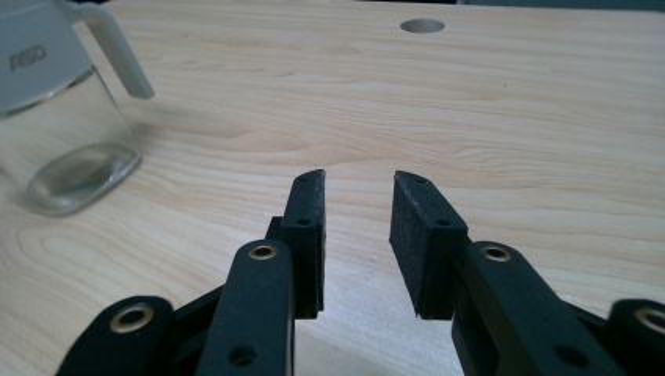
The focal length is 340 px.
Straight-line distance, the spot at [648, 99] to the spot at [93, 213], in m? 0.399 meters
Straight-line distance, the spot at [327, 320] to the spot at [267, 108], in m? 0.191 meters
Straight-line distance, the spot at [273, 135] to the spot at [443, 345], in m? 0.180 meters
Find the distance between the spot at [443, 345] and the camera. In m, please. 0.139 meters
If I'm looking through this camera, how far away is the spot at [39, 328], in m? 0.157 meters
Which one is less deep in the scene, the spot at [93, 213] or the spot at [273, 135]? the spot at [93, 213]
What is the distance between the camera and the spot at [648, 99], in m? 0.257 meters
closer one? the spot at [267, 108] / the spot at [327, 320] the spot at [327, 320]
